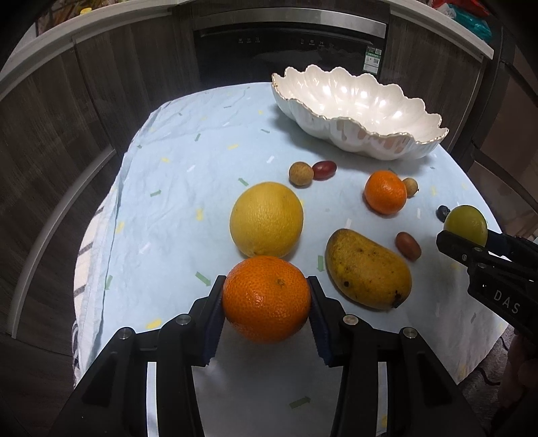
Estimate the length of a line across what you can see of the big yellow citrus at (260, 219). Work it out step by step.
Real size ≈ 5.1 cm
Opposite edges: (230, 219), (303, 220)
Apparent size = sqrt((303 - 230)^2 + (220 - 219)^2) = 73 px
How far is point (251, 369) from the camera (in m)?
0.117
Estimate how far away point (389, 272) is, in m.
0.119
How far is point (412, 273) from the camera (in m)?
0.151
